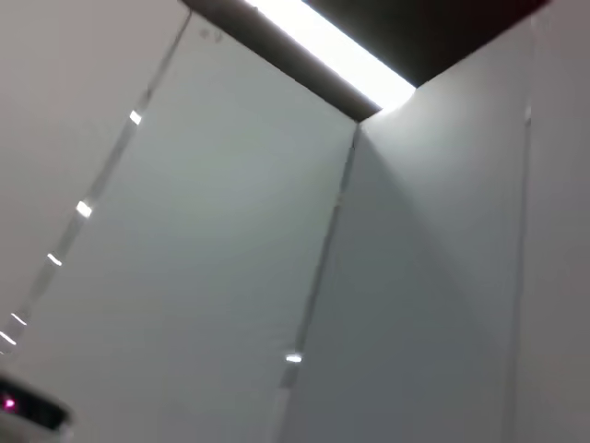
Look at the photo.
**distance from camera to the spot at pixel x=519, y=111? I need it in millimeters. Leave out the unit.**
828

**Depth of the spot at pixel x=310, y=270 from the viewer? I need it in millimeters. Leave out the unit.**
1008

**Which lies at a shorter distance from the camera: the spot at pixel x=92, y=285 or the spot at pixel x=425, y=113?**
spot at pixel x=92, y=285

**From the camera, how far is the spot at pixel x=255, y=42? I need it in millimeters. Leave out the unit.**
2965

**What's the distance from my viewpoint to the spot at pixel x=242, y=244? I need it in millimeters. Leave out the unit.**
939

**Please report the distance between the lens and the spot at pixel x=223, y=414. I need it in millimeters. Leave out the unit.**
838

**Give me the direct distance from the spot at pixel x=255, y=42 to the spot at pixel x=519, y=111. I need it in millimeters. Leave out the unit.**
2345

